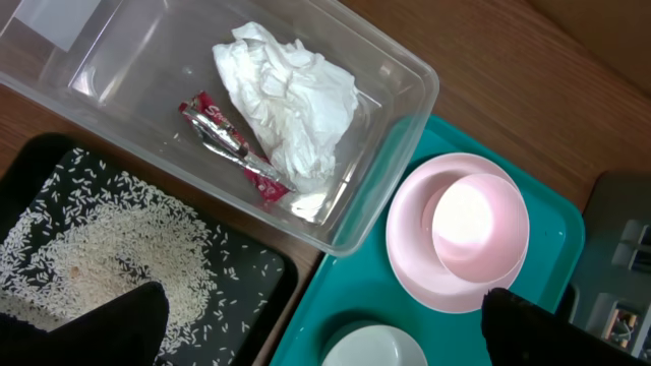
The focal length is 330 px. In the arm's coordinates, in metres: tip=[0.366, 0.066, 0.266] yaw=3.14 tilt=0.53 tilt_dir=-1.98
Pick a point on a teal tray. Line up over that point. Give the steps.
Teal tray: at (356, 293)
Spot straight below the gripper: (277, 231)
Gap right in the image ≈ 0.098 m
Gap up in the image ≈ -0.083 m
Image right, in the arm's axes = (cos(yaw), sin(yaw)) = (cos(3.14), sin(3.14)) = (-1.000, 0.002)
Image up, in the arm's axes = (-sin(yaw), cos(yaw)) = (-0.002, -1.000)
Move = gap right · image right + gap up · image up = 0.098 · (-1.000, 0.002) + (-0.083) · (-0.002, -1.000) = (-0.098, 0.083) m
Target = tip + move = (0.366, 0.066) + (-0.098, 0.083) = (0.268, 0.149) m
Distance to move = √((-0.098)² + 0.083²) = 0.128 m
Lined up already (within 0.02 m)? 0.128 ≥ 0.02, so no
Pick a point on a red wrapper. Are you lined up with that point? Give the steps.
Red wrapper: at (272, 189)
Spot straight below the gripper: (277, 231)
Gap right in the image ≈ 0.001 m
Gap up in the image ≈ 0.034 m
Image right, in the arm's axes = (cos(yaw), sin(yaw)) = (cos(3.14), sin(3.14)) = (-1.000, 0.002)
Image up, in the arm's axes = (-sin(yaw), cos(yaw)) = (-0.002, -1.000)
Move = gap right · image right + gap up · image up = 0.001 · (-1.000, 0.002) + 0.034 · (-0.002, -1.000) = (-0.001, -0.034) m
Target = tip + move = (0.366, 0.066) + (-0.001, -0.034) = (0.365, 0.032) m
Distance to move = √((-0.001)² + (-0.034)²) = 0.034 m
Lined up (within 0.02 m)? 0.034 ≥ 0.02, so no
